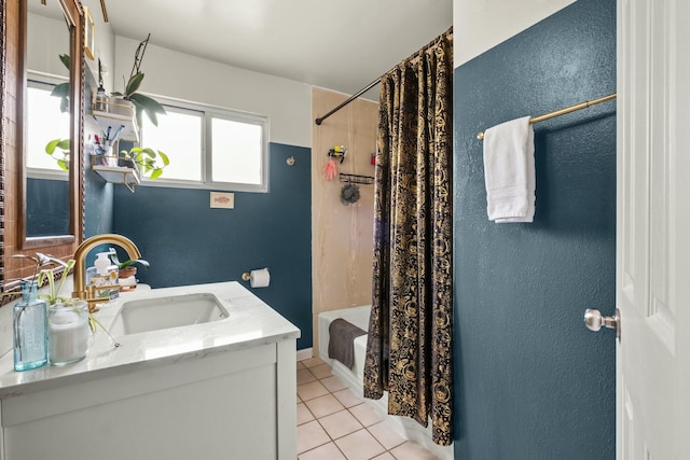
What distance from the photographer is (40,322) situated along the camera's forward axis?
0.62m

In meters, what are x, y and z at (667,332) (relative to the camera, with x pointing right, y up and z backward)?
(0.38, -0.12, -0.34)

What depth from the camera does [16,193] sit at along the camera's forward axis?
72cm

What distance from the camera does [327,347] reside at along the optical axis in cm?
256

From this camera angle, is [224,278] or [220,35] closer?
[220,35]

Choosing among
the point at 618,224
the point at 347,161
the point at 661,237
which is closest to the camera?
the point at 661,237

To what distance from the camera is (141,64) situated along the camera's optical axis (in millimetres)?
2043

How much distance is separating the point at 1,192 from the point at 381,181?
1548 millimetres

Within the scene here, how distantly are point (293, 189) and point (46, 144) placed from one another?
1780 mm

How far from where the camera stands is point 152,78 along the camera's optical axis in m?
2.07

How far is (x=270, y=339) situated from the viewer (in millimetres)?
822

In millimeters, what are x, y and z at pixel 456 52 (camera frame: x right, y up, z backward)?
(497, 792, -1309)

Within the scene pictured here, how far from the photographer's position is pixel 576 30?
2.95 feet

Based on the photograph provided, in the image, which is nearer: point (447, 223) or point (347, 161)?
point (447, 223)

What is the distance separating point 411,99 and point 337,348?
6.05 ft

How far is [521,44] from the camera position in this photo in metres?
1.05

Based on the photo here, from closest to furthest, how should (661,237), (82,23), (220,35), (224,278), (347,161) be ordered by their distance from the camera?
(661,237)
(82,23)
(220,35)
(224,278)
(347,161)

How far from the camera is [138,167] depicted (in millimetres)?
1760

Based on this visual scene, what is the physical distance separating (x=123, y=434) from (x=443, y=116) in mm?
1578

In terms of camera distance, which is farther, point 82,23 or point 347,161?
point 347,161

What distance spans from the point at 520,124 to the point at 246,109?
6.79ft

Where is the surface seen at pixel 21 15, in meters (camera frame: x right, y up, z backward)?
(-0.81, 0.54, -0.74)

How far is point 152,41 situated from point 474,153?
2.25 m
